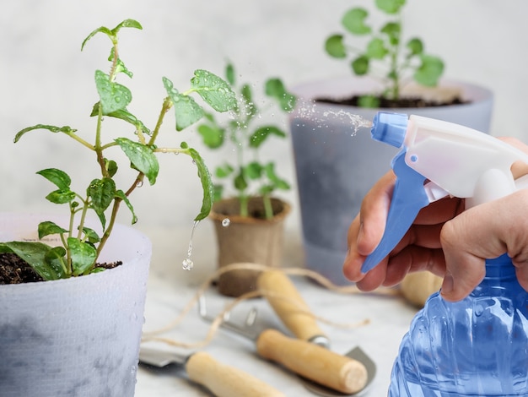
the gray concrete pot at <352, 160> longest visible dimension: 0.19 meters
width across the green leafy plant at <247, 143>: 0.07 meters
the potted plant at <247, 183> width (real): 0.07 meters
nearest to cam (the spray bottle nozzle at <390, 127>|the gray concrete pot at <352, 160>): The spray bottle nozzle
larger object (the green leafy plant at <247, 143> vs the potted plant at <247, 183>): The potted plant
